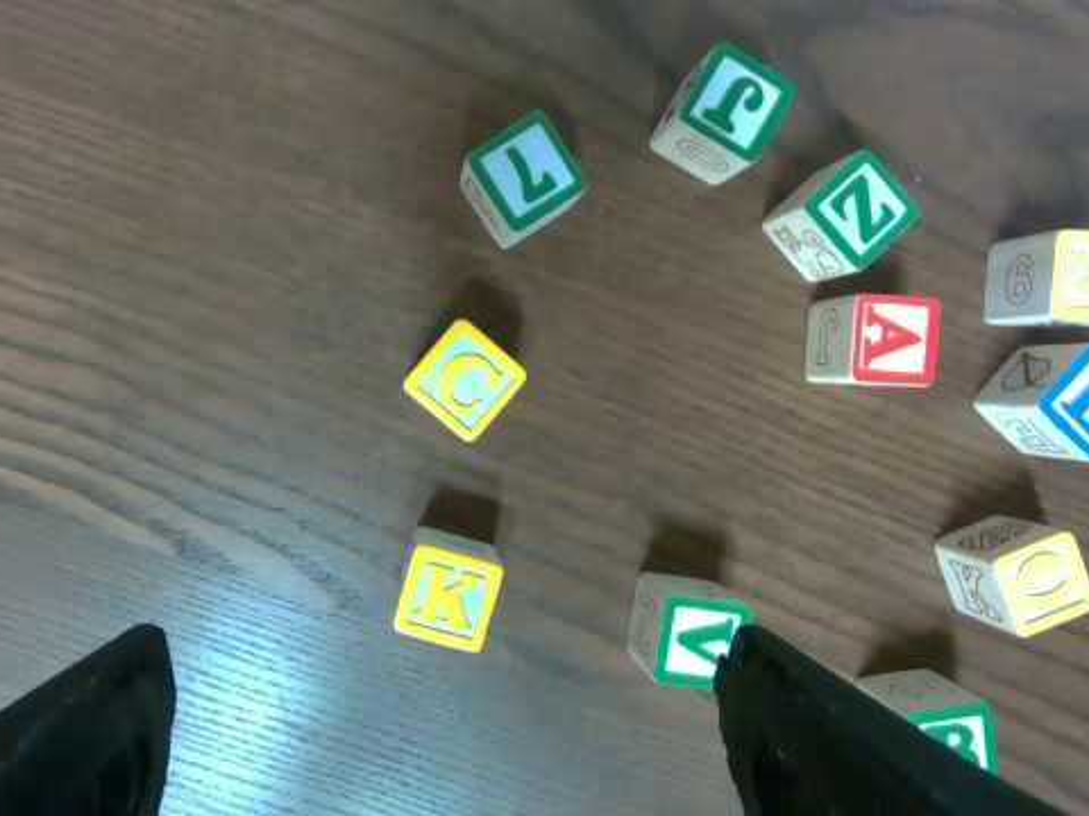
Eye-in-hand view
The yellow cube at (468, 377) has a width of 29 mm.
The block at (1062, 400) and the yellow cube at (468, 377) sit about 203 mm from each other.
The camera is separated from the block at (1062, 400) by 247 mm.
